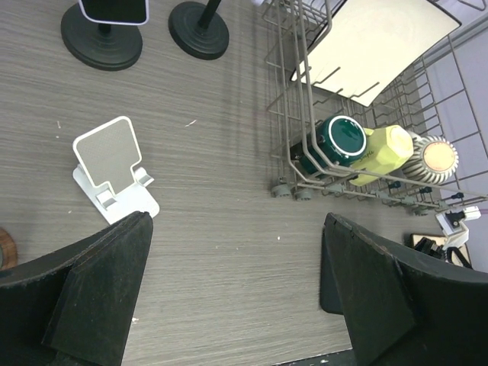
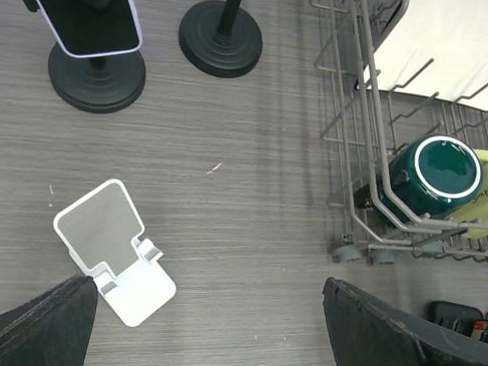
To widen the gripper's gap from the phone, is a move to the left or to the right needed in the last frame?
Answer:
right
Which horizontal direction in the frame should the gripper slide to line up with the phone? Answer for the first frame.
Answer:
left
